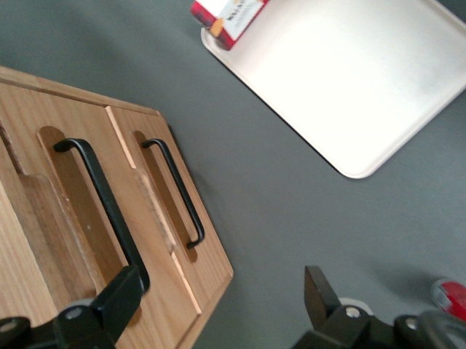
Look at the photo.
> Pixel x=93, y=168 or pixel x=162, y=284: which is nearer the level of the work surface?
pixel x=162, y=284
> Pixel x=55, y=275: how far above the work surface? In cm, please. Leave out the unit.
32.6
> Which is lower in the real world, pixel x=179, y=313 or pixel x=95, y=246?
pixel x=179, y=313
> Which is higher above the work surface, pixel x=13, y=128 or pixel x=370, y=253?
pixel x=13, y=128
